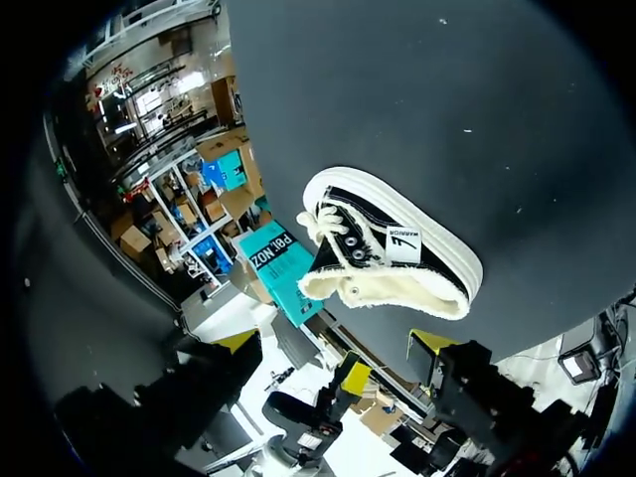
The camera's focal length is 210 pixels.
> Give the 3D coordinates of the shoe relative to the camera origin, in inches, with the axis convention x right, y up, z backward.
(1.9, 0.0, -7.5)
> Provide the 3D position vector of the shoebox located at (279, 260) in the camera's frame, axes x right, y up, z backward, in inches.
(-5.7, -0.8, -22.2)
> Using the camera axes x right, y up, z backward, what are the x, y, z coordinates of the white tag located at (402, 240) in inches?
(2.6, 0.5, -7.5)
